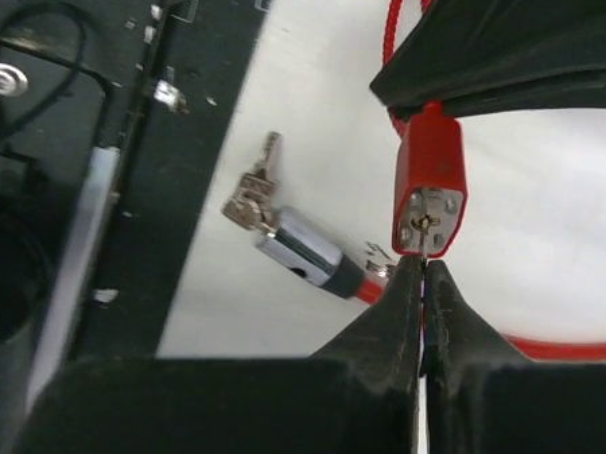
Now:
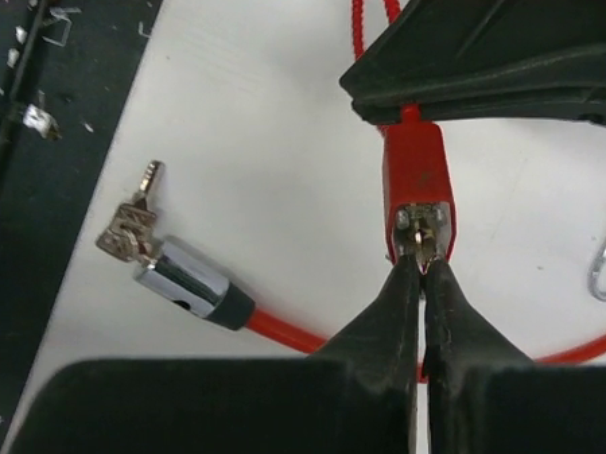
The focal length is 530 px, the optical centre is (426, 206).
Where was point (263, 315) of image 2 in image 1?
[371, 286]
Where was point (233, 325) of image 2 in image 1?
[344, 294]
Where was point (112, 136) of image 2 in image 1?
[233, 109]
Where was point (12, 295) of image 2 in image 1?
[146, 261]
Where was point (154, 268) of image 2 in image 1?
[274, 237]
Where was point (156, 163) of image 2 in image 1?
[274, 134]
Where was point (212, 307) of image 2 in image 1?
[326, 276]
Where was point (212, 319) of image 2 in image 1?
[326, 288]
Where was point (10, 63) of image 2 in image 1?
[147, 40]
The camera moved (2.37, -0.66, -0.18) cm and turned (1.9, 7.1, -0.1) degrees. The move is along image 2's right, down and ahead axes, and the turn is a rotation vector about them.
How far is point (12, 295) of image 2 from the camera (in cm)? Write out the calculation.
Same point in image 1: (146, 261)
Lens distortion: too large to triangulate
Depth by eye ≈ 26.2 cm
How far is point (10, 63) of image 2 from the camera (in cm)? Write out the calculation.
Same point in image 1: (147, 40)
Lens distortion: too large to triangulate
Depth by eye ≈ 22.4 cm
